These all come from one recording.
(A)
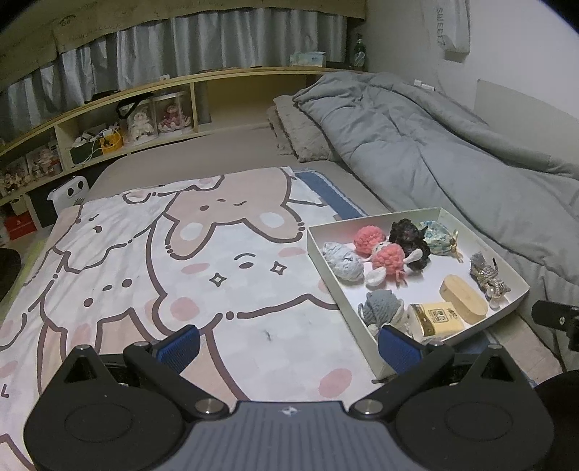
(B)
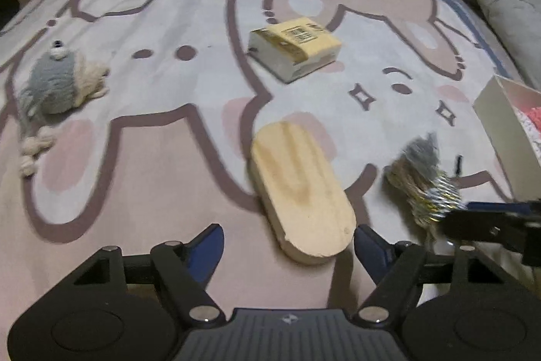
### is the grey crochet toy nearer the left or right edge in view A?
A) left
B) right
B)

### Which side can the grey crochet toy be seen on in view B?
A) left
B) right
A)

